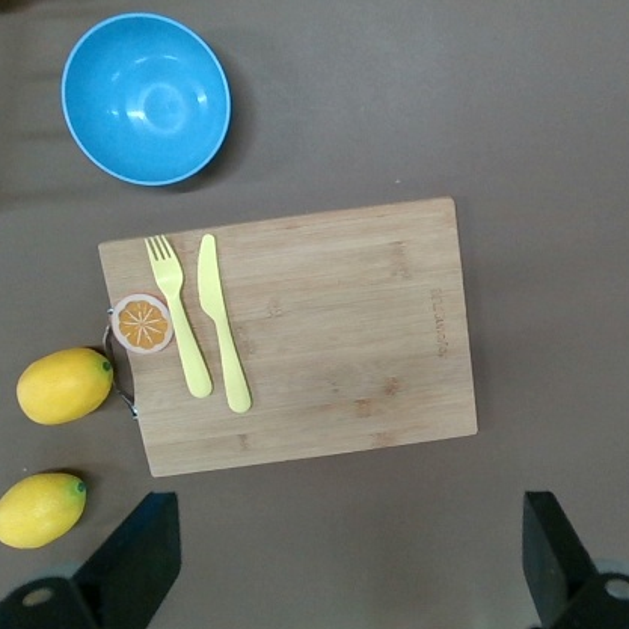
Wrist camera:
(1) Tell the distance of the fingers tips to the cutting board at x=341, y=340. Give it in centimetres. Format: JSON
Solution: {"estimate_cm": 39.8}
